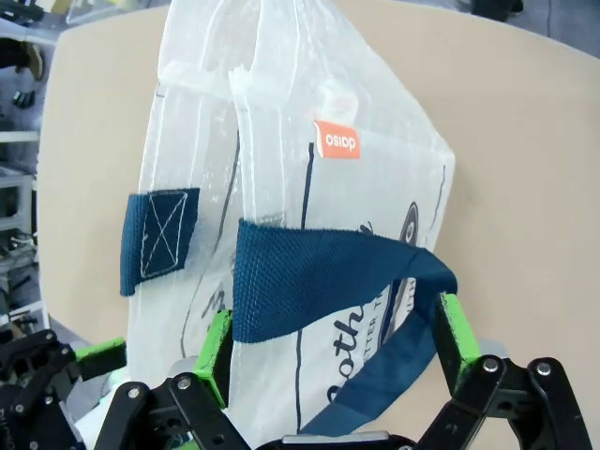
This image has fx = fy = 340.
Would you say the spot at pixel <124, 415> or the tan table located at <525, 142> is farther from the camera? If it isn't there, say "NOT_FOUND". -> tan table located at <525, 142>
